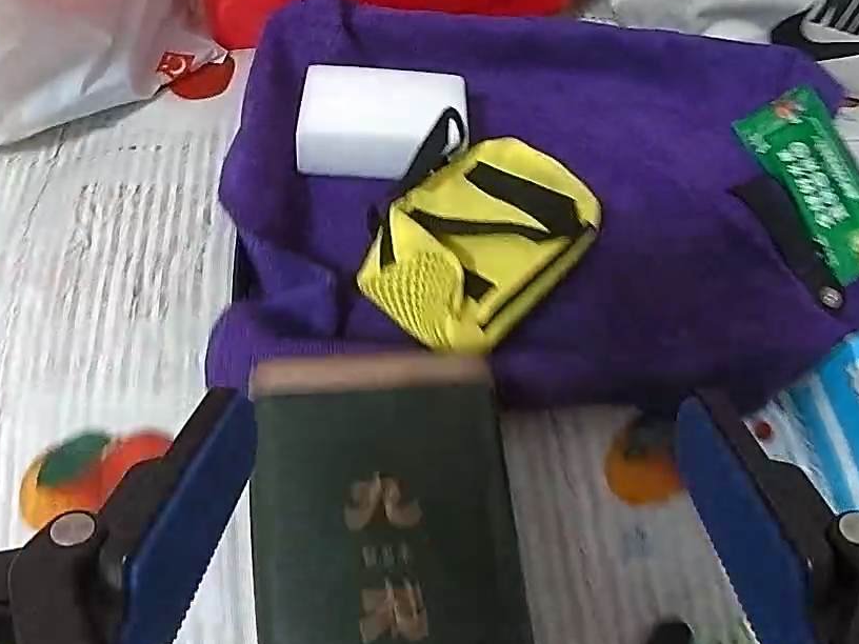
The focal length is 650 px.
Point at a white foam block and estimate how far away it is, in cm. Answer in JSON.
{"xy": [383, 115], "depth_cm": 30.0}
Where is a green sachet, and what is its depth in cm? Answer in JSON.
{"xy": [814, 189], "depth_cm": 33.3}
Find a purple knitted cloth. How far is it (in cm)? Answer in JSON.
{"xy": [635, 125], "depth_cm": 36.1}
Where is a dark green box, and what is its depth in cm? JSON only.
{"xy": [394, 548], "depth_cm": 16.6}
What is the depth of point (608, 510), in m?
0.239
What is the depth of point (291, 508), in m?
0.169
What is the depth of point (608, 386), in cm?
24.3
